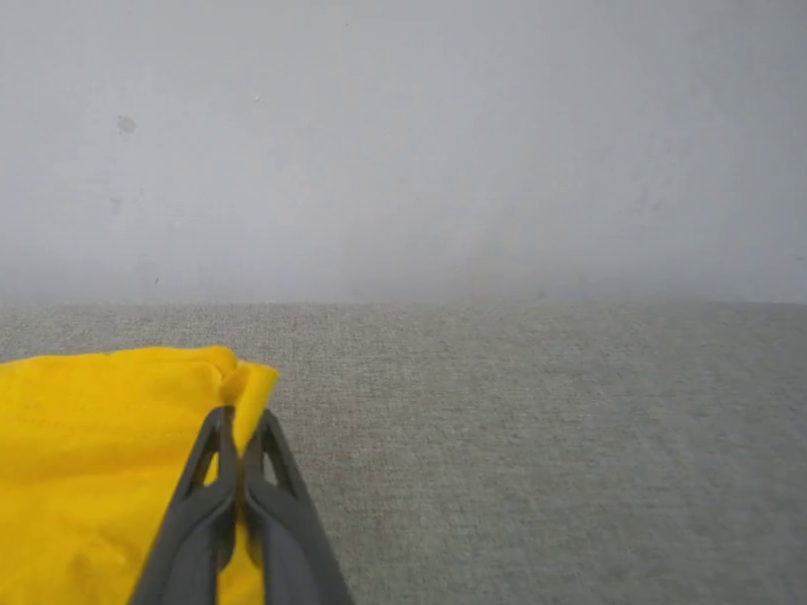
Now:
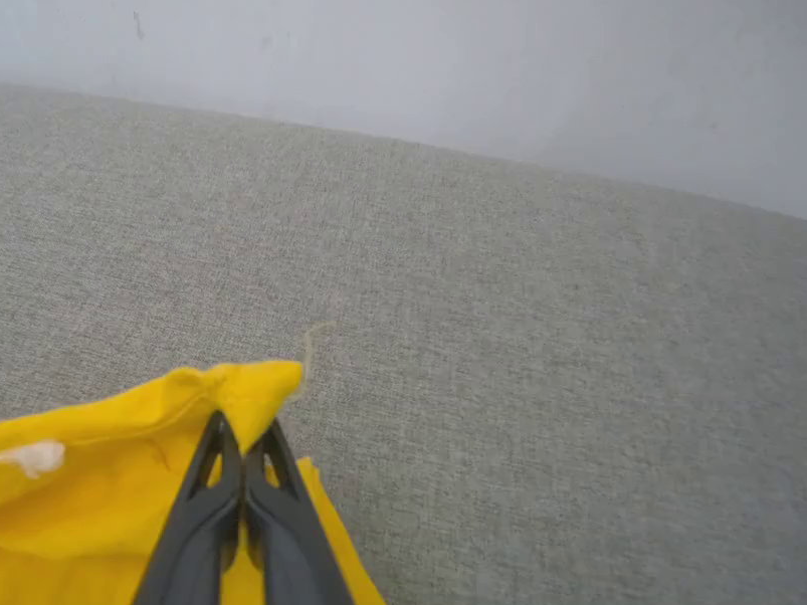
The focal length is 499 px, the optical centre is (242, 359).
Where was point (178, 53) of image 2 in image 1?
[30, 267]
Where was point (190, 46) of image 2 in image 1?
[43, 259]
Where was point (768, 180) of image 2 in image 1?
[713, 301]
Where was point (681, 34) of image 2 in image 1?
[596, 182]
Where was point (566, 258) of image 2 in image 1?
[572, 565]
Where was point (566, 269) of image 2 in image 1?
[579, 590]
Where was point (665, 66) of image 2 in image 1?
[584, 215]
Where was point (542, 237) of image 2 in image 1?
[529, 528]
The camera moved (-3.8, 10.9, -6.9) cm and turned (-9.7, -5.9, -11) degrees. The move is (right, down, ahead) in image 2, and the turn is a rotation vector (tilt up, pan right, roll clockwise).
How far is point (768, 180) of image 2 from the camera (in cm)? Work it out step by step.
Match in image 1: (713, 301)
Lens distortion: too large to triangulate
Depth ≈ 35.2 cm
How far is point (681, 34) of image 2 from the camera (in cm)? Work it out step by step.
Match in image 1: (596, 182)
Lens distortion: too large to triangulate
Depth ≈ 30.0 cm
